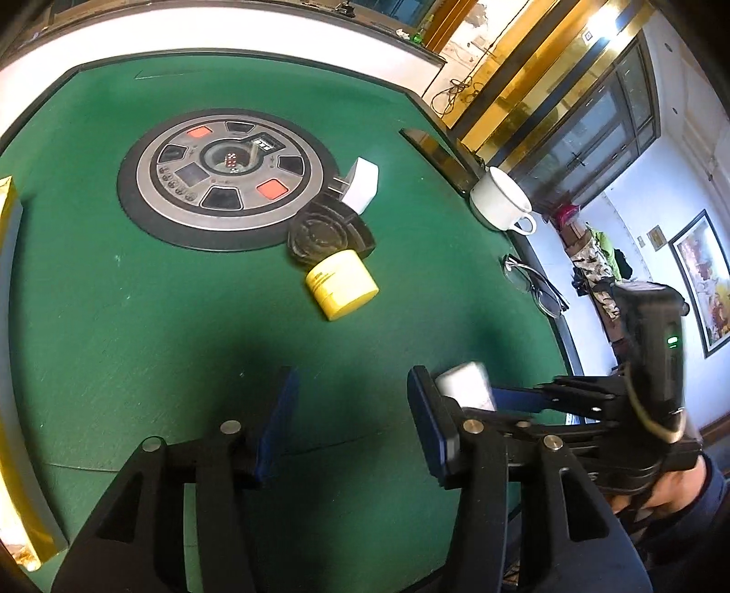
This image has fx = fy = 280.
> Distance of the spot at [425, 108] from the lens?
~53.4 cm
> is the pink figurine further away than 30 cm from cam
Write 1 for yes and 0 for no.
not in the image
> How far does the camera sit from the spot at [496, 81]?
~100.3 cm
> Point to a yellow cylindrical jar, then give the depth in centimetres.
[342, 285], 18.0 cm
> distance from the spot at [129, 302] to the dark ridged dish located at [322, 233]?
~14.4 cm
